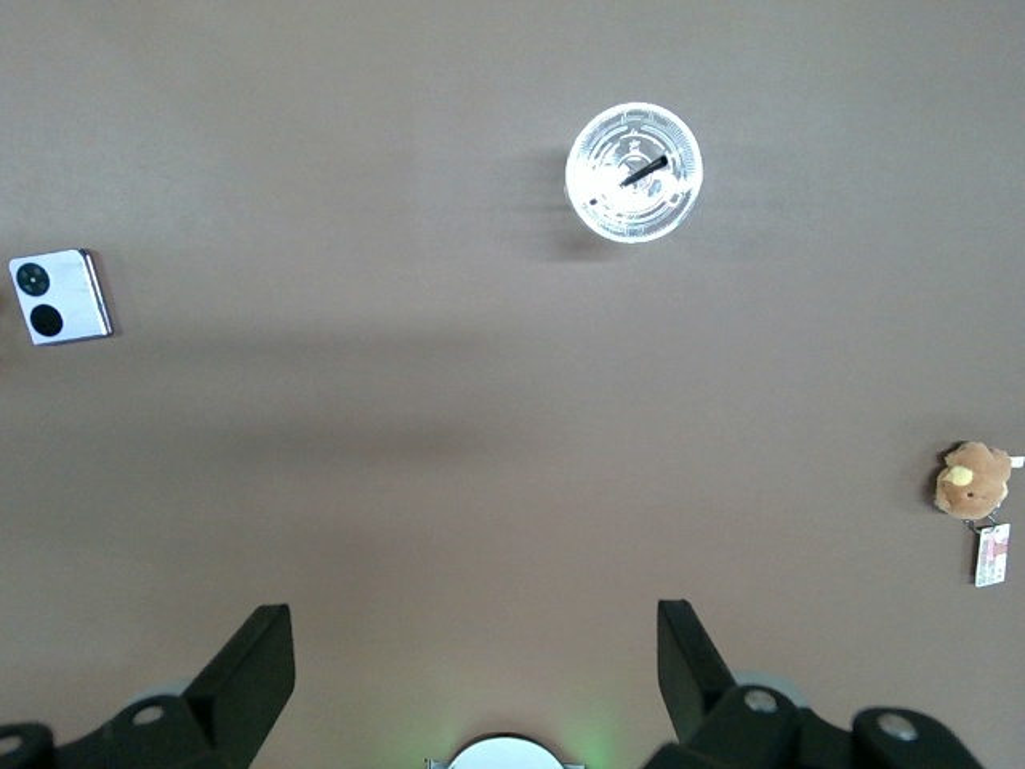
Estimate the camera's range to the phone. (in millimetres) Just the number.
607
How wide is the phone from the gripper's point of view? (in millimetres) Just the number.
84
